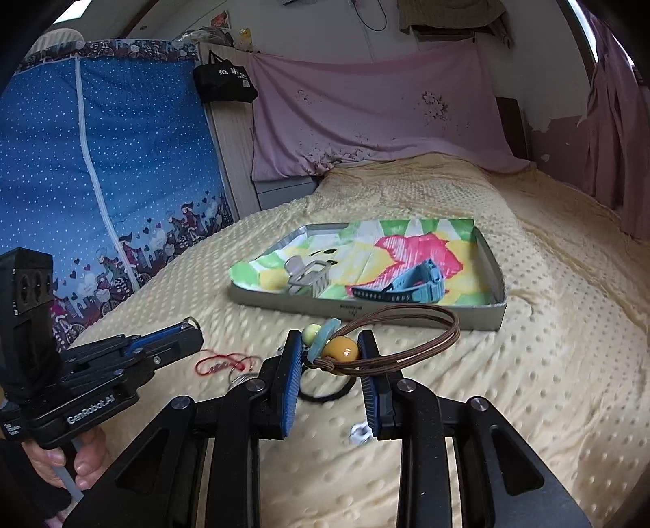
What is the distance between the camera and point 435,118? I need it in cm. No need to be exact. 130 centimeters
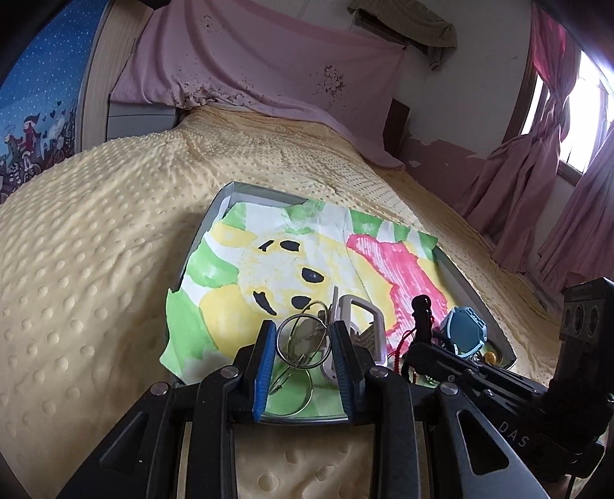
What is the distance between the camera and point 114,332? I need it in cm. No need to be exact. 11 centimeters
